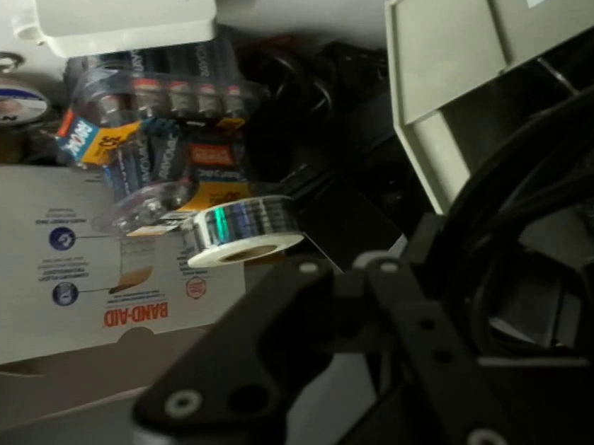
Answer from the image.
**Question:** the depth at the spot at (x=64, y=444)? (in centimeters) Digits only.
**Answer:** 32.1

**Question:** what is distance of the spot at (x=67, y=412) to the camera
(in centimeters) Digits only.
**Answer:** 31.1

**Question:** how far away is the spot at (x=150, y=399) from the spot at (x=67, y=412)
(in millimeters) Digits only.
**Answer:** 261

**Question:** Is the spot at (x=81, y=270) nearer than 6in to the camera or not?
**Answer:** no

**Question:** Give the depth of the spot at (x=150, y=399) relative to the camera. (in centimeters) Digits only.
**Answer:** 8.5

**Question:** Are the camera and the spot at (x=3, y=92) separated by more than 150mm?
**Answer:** yes

